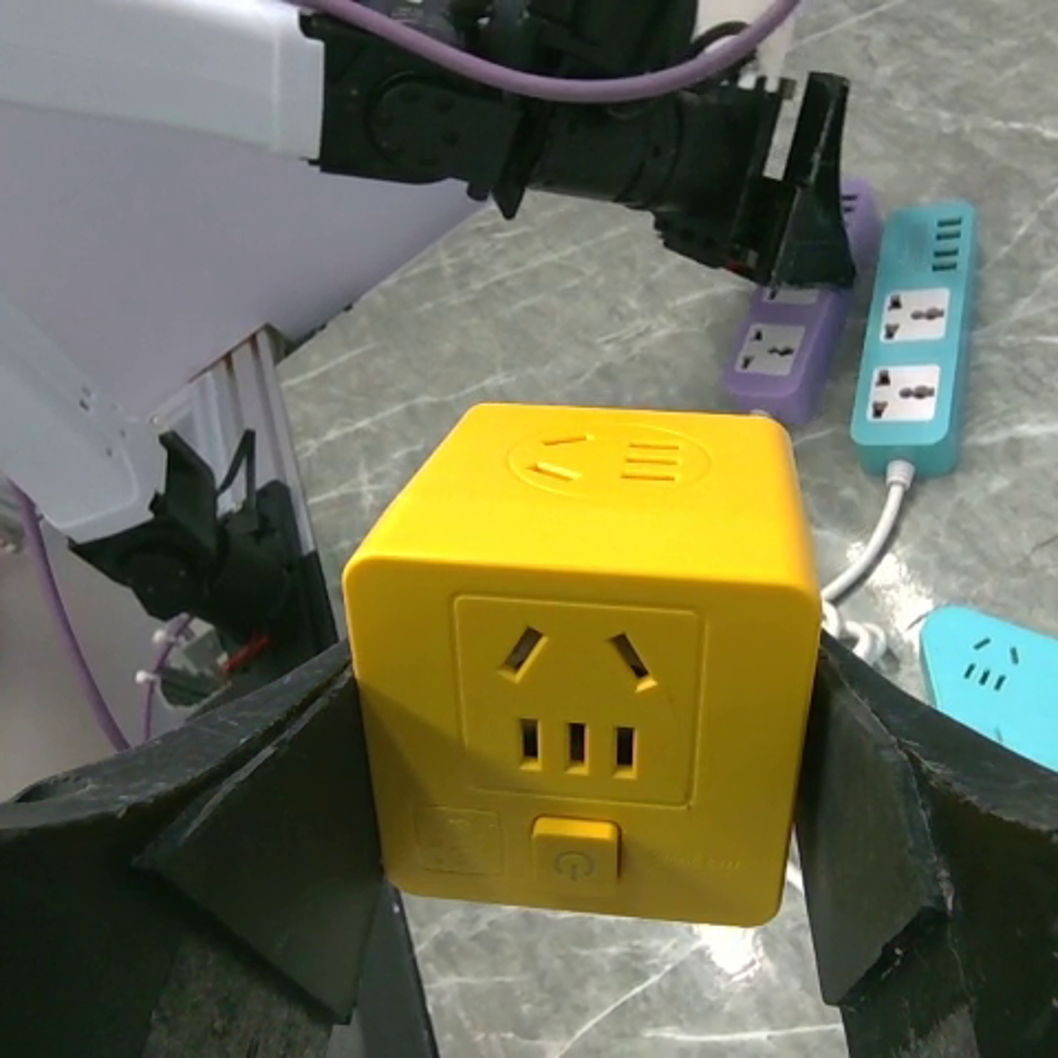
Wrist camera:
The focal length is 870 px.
For an observer way out past the yellow cube socket adapter and the purple power strip, facing the camera, which would be the background object, the purple power strip or the yellow cube socket adapter?
=> the yellow cube socket adapter
If I tell you to grab whichever is farther left in the image, which do you take, the purple power strip or the yellow cube socket adapter?
=> the yellow cube socket adapter
In 'from the camera, the yellow cube socket adapter is on the ___ of the purple power strip', which option is incorrect, right or left?
=> right
If you ran a tape measure from the lens to each object, which of the yellow cube socket adapter or the purple power strip would give the larger reading?
=> the purple power strip
